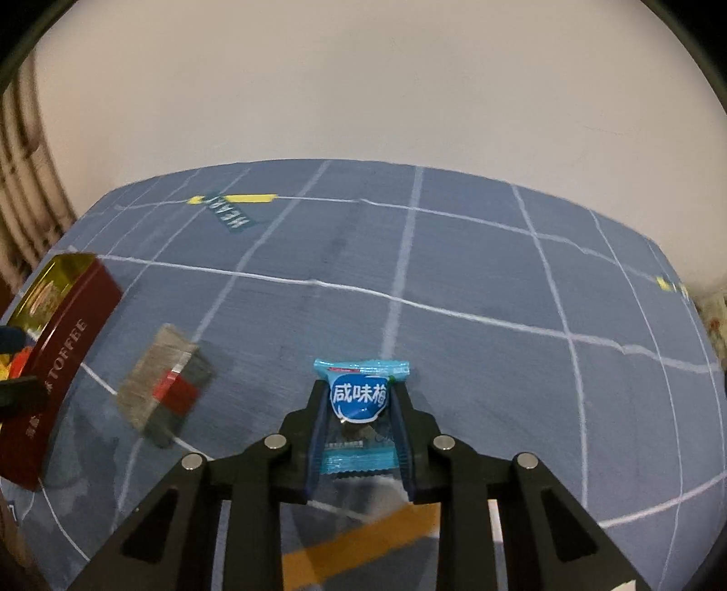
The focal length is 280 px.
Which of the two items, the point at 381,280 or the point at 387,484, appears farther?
the point at 381,280

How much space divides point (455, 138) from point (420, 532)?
0.384 metres

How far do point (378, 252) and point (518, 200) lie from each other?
0.684ft

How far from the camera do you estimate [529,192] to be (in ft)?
0.959

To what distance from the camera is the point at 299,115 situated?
0.310 meters

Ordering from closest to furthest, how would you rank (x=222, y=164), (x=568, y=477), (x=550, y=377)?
(x=568, y=477) → (x=550, y=377) → (x=222, y=164)

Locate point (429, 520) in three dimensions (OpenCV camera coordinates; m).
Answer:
(0.031, 0.089, 0.094)

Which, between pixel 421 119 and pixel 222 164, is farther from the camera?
pixel 222 164

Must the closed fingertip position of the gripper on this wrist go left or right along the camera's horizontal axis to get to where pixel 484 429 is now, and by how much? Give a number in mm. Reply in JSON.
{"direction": "right", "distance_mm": 61}

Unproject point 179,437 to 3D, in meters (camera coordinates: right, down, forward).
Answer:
(-0.098, 0.068, 0.119)

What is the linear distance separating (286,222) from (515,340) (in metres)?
0.215

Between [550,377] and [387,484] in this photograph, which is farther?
[550,377]

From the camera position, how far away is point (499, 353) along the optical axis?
5.84 inches

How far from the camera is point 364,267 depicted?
19.9 centimetres

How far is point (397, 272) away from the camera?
7.67 inches

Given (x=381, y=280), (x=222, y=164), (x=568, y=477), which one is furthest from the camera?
(x=222, y=164)

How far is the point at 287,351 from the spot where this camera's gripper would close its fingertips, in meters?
0.051

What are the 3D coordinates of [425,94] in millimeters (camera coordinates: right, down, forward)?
(82, -267, 254)

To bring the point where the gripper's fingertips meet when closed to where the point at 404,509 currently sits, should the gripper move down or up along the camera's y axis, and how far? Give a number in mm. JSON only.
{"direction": "down", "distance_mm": 48}

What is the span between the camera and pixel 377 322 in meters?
0.167

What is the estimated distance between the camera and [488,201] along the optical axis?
0.269 m

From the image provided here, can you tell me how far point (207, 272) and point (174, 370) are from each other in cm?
11.3

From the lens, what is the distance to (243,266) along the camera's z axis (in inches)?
8.17

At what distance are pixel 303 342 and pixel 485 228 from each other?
0.634ft

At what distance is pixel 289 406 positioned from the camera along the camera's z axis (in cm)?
13.3

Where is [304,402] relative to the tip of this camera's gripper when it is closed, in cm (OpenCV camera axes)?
(-2.8, 0.8, 0.6)
